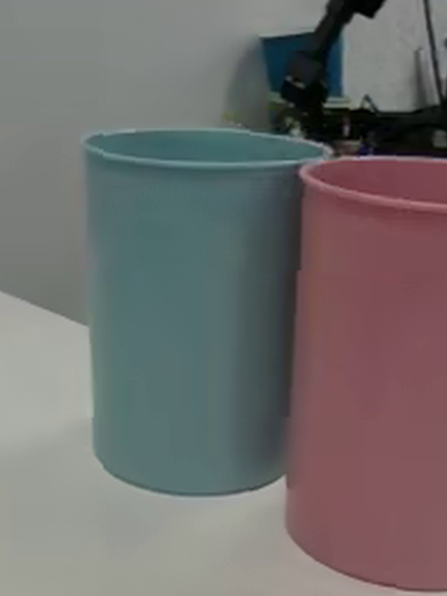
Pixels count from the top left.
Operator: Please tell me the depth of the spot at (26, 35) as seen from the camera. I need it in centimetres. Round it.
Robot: About 176cm.
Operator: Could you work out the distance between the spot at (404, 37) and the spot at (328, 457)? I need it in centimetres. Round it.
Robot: The distance is about 237cm.
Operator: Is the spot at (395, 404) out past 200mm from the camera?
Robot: yes
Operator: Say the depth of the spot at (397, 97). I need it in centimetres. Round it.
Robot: Roughly 273cm.
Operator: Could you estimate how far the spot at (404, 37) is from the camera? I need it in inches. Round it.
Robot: That's 106in.
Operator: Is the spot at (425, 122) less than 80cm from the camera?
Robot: no
